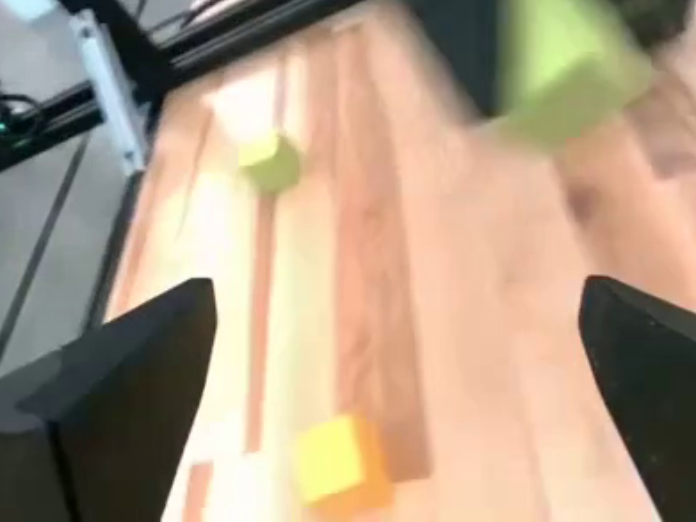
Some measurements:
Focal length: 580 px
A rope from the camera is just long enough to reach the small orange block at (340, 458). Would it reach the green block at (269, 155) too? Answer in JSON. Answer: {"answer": "no"}
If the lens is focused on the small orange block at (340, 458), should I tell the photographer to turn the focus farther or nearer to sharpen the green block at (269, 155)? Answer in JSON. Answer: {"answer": "farther"}
